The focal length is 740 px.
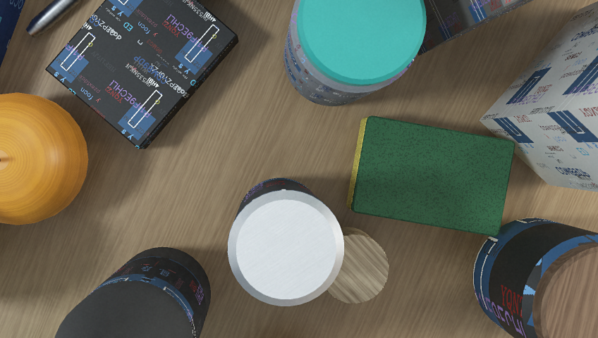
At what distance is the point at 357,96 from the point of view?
0.366m

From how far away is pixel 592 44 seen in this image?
0.383 metres

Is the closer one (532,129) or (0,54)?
(532,129)

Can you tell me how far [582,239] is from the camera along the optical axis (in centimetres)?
37.8

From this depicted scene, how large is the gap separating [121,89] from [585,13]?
0.279 metres

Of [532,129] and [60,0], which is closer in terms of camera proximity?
[532,129]

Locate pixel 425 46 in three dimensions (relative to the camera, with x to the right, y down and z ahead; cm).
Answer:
(7.5, -7.3, 44.1)

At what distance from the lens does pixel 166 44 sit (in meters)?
0.431

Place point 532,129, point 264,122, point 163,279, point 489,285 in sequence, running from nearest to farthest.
1. point 163,279
2. point 532,129
3. point 489,285
4. point 264,122

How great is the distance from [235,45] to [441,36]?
13.0 cm

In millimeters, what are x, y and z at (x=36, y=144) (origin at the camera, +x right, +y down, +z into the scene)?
(-139, -13, 394)

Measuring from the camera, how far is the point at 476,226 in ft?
1.442

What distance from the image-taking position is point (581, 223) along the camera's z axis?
0.476 metres

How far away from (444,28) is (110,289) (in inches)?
8.39

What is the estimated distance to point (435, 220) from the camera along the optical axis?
0.438m

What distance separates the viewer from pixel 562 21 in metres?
0.471

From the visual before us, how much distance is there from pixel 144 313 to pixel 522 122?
0.224m

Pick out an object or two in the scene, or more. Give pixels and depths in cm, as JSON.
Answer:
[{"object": "sponge", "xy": [430, 175], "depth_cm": 43.7}, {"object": "jar", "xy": [350, 46], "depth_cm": 32.0}, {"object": "cylinder", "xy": [359, 268], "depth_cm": 43.0}, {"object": "box", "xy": [142, 62], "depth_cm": 43.1}]
